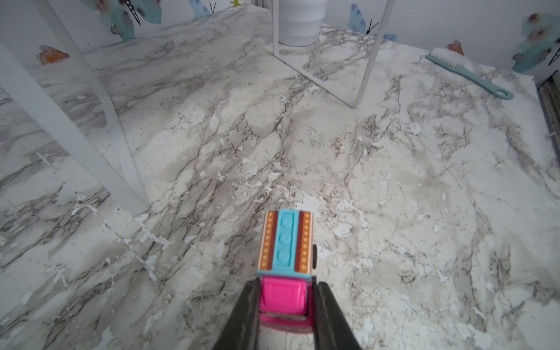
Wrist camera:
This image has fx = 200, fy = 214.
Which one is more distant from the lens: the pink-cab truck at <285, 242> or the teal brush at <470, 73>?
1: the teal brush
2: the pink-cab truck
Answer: 1: the teal brush
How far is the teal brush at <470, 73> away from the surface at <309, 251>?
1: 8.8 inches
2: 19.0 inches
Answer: 2: 19.0 inches
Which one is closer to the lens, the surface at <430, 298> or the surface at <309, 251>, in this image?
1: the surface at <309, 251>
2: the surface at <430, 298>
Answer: 1: the surface at <309, 251>
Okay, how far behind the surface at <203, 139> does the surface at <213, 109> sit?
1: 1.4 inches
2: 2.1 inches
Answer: 1: 1.4 inches
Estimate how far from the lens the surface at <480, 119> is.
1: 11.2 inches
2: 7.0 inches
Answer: 1: 11.2 inches
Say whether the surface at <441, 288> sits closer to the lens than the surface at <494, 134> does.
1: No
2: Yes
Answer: 2: Yes
